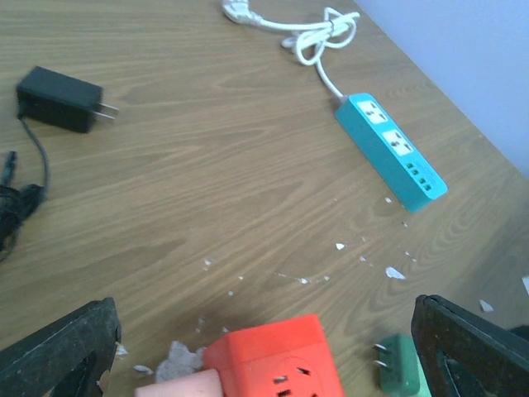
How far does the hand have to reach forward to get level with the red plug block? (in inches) roughly 1.8 in
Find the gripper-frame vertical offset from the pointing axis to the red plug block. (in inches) 3.0 in down
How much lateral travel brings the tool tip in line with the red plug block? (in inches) 0.4 in to the right
